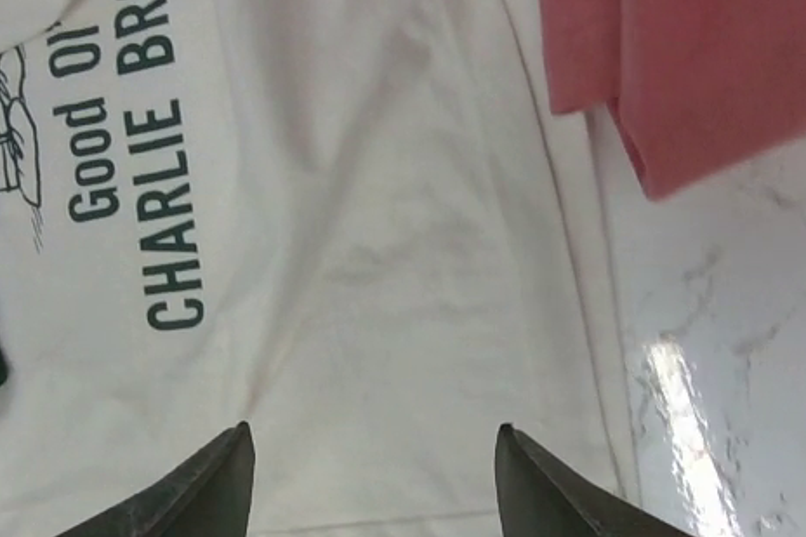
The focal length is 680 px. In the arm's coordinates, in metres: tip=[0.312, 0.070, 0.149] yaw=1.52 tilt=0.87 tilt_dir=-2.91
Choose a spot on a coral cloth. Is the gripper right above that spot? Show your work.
Coral cloth: pixel (725, 44)
Going straight down, the gripper lands at: (478, 387)
Offset right in the picture ≈ 0.076 m
Offset up in the picture ≈ 0.093 m
Picture right, in the arm's axes = (cos(yaw), sin(yaw)) = (cos(1.52), sin(1.52)) = (0.051, 0.999)
Picture up, in the arm's axes = (-sin(yaw), cos(yaw)) = (-0.999, 0.051)
Move = offset right · picture right + offset up · picture up = 0.076 · (0.051, 0.999) + 0.093 · (-0.999, 0.051) = (-0.089, 0.081) m
Target = tip + move = (0.312, 0.070) + (-0.089, 0.081) = (0.223, 0.151) m
Distance to move = √((-0.089)² + 0.081²) = 0.120 m
Lined up (within 0.02 m)? 0.120 ≥ 0.02, so no
